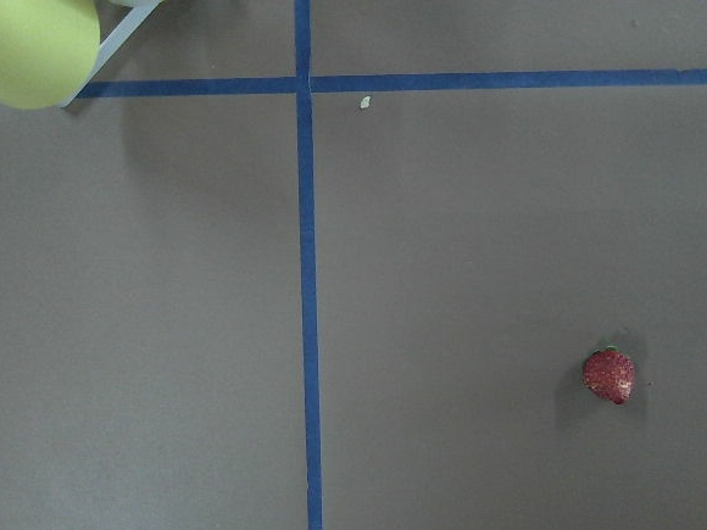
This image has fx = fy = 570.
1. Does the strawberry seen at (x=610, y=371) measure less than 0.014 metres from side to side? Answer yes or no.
no
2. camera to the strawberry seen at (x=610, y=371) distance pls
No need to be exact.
34 centimetres from the camera.
